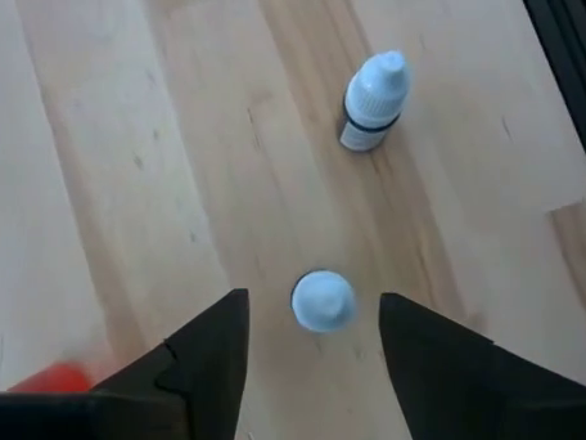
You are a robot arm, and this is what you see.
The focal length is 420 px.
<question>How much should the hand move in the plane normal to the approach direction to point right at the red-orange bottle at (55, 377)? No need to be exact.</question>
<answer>left: 9 cm, down: 4 cm</answer>
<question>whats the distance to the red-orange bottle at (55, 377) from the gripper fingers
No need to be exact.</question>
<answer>10 cm</answer>
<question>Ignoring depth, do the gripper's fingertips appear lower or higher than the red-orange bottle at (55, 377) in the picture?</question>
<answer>higher</answer>
